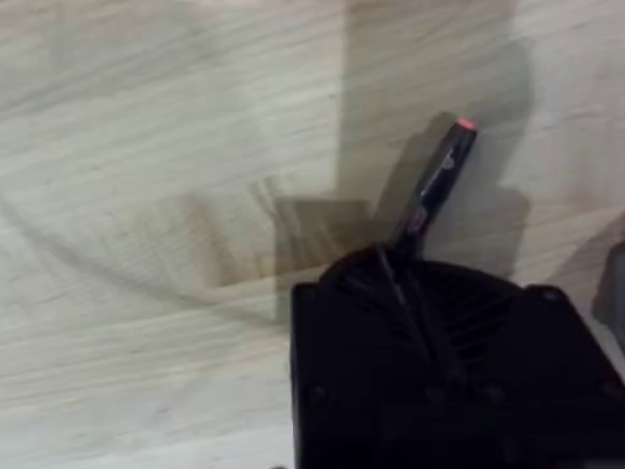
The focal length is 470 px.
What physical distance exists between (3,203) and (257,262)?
112 millimetres

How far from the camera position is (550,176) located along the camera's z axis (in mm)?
204

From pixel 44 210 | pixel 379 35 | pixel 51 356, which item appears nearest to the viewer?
pixel 379 35

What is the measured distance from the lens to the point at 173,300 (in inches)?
8.63

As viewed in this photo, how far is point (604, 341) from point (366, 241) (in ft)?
0.44

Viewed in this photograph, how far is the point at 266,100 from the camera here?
185 millimetres

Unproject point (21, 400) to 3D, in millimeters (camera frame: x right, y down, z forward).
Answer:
(-153, 87, 239)

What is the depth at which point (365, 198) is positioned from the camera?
8.02 inches

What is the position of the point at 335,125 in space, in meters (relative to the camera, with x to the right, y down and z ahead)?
(0.009, -0.043, 0.190)

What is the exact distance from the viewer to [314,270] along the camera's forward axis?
217 mm

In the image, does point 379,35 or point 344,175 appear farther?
point 344,175

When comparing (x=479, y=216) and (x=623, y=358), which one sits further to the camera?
(x=623, y=358)

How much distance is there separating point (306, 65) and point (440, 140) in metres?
0.06

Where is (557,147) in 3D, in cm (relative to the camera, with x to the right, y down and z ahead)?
(9.9, -3.5, 19.9)

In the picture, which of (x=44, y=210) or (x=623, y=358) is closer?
(x=44, y=210)

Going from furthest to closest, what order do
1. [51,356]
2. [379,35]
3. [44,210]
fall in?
[51,356], [44,210], [379,35]

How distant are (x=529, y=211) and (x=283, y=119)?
11.3cm

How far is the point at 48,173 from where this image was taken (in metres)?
0.19

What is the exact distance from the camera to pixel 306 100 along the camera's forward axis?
186mm

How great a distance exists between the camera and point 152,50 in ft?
0.57

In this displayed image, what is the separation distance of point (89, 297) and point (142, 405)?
0.224 ft

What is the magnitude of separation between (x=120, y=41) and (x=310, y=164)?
0.09 m

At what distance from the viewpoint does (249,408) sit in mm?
248
